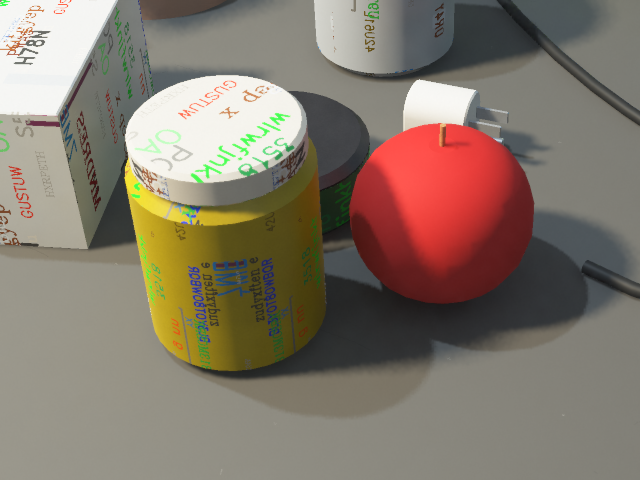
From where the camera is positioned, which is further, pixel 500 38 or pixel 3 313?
pixel 500 38

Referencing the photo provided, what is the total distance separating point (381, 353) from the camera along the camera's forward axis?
522 millimetres

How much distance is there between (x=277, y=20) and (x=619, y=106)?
0.705ft

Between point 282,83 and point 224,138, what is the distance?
0.224 meters

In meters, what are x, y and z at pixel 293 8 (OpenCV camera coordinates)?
(-0.016, -0.141, 0.746)

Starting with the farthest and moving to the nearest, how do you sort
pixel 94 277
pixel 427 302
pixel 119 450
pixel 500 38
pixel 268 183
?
pixel 500 38
pixel 94 277
pixel 427 302
pixel 119 450
pixel 268 183

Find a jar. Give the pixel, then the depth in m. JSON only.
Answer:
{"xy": [227, 221], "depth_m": 0.459}

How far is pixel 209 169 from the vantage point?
452 millimetres

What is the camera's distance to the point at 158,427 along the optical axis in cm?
49.6

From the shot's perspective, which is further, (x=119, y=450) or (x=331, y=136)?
(x=331, y=136)

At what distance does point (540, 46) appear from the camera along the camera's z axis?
698mm

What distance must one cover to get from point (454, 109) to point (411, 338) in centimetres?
13.0

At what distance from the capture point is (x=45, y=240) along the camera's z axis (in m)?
0.582

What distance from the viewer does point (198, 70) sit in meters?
0.699

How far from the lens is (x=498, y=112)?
60.7 centimetres

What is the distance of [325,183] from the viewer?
560 mm

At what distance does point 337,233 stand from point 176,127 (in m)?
0.133

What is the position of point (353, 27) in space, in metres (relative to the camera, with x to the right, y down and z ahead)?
(0.018, -0.115, 0.661)
